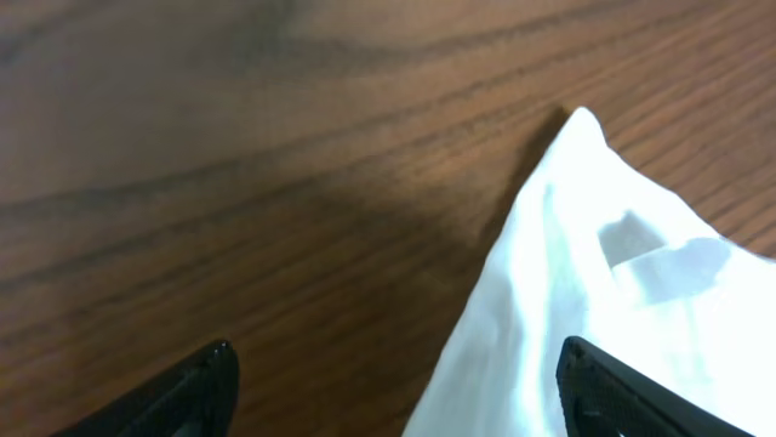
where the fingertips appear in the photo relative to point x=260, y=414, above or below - above
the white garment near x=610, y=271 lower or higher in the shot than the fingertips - higher
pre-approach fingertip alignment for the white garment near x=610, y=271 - 0.070 m right / 0.004 m up
